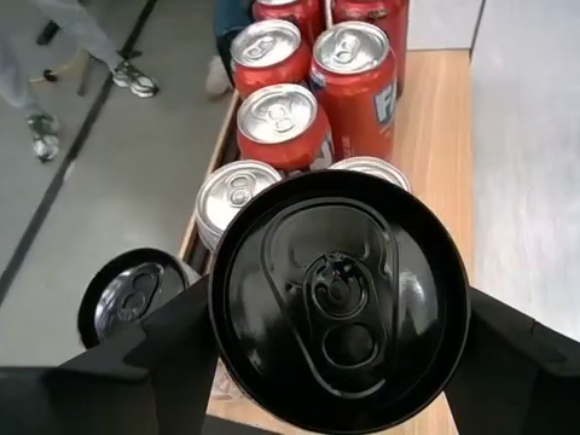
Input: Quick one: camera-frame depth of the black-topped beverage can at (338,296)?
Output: 9 centimeters
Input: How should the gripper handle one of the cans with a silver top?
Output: Grip it gently around its sides and keep it upright, so it isn't dented and the pull tab isn't caught.
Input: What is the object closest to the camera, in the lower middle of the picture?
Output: It is a drink can with a black top and a black pull tab.
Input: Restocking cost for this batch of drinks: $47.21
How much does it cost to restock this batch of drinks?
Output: Restocking this batch of drinks costs $47.21.
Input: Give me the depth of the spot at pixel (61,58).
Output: 219 centimeters
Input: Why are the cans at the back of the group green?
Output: They aren't green; they're red.
